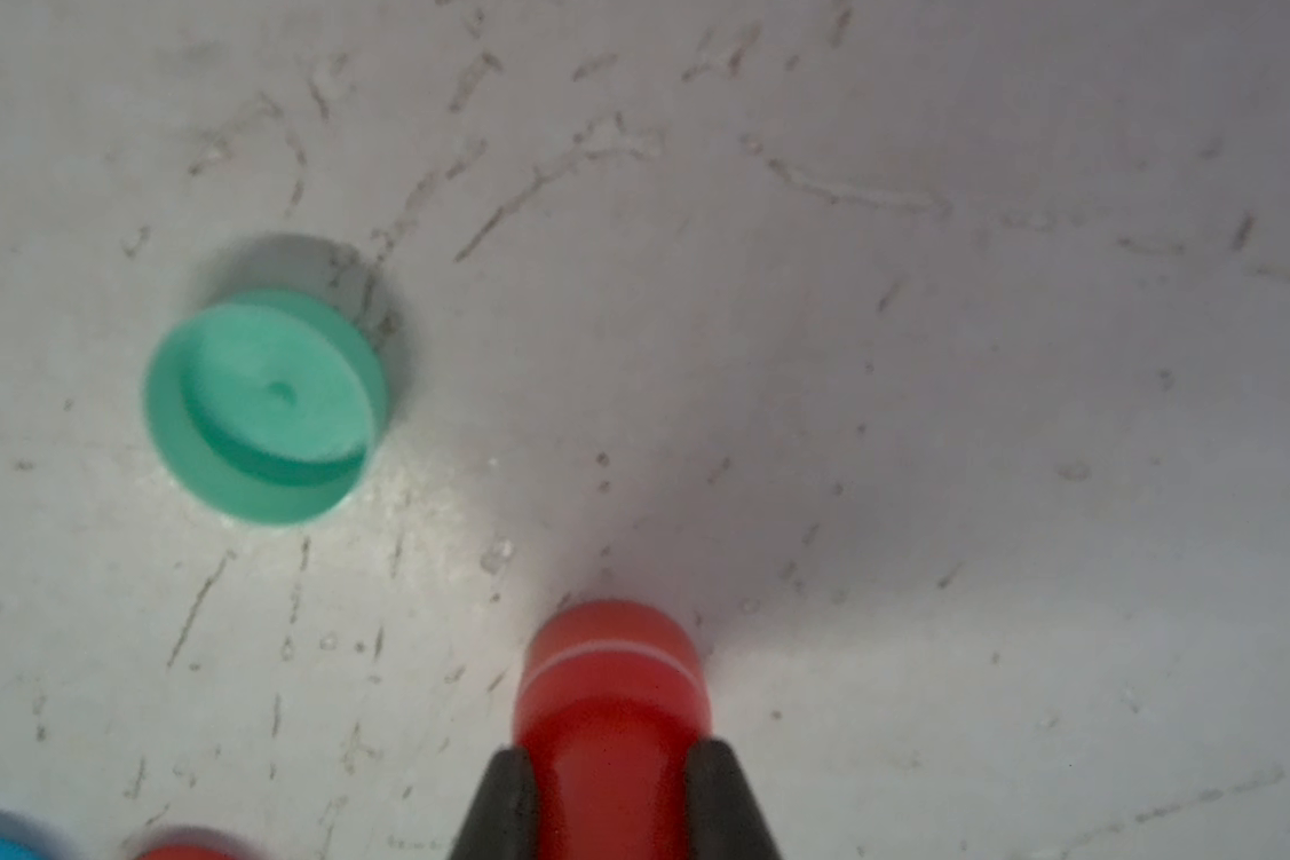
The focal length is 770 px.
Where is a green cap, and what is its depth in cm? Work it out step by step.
Position in the image: (263, 381)
Edges: (216, 507), (312, 298)
Span in pixels = √((312 - 216)² + (507 - 298)²) = 230 px
Physical span ≈ 2.8 cm
Distance from the camera = focal length · physical span / span in pixels = 770 · 2.8 / 230 = 9.4 cm
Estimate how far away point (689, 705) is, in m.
0.10
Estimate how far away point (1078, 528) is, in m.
0.10
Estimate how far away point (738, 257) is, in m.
0.09
